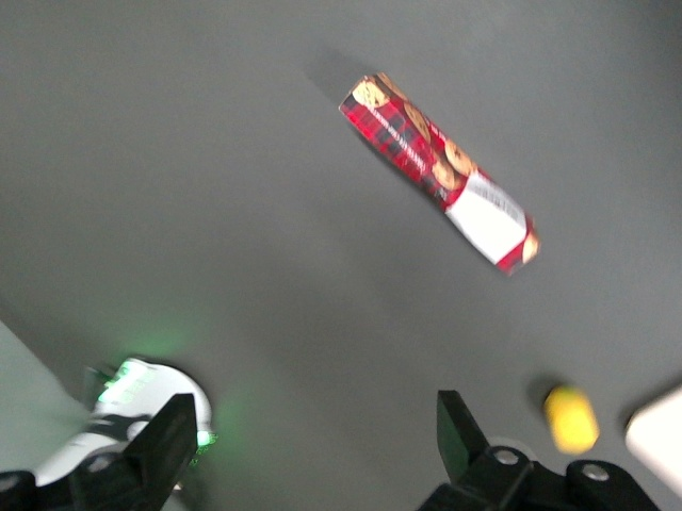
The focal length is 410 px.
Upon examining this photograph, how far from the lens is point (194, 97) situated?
1.681 feet

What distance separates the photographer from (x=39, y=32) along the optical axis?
52.2 centimetres

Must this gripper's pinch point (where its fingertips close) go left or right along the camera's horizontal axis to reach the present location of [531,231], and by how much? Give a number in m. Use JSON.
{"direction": "right", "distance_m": 0.220}

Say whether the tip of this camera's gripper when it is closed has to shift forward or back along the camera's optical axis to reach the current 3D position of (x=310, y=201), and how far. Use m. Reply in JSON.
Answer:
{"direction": "forward", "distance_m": 0.371}

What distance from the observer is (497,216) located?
0.44m

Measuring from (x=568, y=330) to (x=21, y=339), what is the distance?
2.884ft

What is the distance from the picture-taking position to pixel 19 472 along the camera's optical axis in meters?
0.10

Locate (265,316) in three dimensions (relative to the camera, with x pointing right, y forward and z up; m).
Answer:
(-0.115, 0.611, -0.082)

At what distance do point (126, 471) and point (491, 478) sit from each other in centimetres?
9.0

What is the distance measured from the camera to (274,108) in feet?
1.64

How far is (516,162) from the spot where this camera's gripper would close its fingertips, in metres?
0.40

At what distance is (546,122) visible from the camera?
0.44 meters

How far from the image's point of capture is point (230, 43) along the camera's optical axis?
48.1 cm

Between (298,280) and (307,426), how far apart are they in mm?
254

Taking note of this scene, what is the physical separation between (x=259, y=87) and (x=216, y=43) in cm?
7.0

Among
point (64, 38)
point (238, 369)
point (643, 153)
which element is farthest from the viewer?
point (238, 369)

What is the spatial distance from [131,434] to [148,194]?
37.0 cm

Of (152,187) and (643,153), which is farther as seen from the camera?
(152,187)

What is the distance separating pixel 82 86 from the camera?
0.54m

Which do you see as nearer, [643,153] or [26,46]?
[643,153]

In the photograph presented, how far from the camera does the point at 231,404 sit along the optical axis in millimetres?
682

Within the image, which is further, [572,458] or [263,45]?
[572,458]

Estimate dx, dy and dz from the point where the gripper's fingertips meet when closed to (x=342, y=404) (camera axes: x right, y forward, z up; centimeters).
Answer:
(1.0, 47.1, -16.8)

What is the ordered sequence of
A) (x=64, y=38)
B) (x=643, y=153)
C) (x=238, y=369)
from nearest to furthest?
(x=643, y=153) → (x=64, y=38) → (x=238, y=369)

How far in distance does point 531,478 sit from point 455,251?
0.43m

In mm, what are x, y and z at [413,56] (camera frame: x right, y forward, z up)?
(76, 447, 222)

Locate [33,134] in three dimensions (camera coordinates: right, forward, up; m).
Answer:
(-0.435, 0.576, 0.177)
